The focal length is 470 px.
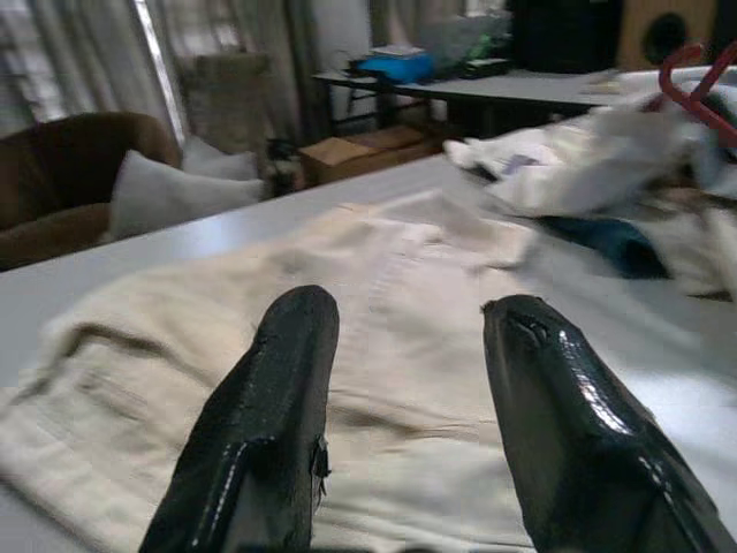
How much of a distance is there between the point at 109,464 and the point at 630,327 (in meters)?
0.332

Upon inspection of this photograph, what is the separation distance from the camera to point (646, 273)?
385 mm

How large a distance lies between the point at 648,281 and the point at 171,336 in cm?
36.4

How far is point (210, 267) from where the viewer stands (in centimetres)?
37.1

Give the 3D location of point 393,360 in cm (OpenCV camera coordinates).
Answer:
(1.1, 4.4, 25.2)

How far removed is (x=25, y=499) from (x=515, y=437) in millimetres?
284

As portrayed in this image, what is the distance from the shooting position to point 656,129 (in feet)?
1.189

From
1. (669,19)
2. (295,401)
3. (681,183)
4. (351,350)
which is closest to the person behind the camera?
(295,401)

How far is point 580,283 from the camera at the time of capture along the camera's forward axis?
15.17 inches

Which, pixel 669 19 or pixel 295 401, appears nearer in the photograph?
pixel 295 401

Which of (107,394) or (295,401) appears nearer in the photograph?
(295,401)

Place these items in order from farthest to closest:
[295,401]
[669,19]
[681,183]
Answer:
[669,19]
[681,183]
[295,401]

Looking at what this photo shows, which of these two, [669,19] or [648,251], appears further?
[669,19]

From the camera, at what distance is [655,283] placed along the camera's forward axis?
0.374 m

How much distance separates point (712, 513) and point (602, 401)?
1.9 centimetres

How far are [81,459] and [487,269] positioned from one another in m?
0.279

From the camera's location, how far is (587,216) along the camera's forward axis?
44.6 cm

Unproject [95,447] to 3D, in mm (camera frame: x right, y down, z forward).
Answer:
(-146, 89, 245)

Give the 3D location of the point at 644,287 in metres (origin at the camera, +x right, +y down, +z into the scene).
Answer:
(0.216, 0.008, 0.373)

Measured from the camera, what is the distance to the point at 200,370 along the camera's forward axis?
0.289m

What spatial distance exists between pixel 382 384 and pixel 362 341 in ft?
0.101

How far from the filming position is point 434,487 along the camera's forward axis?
6.54 inches

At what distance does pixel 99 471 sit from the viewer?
23.5 centimetres
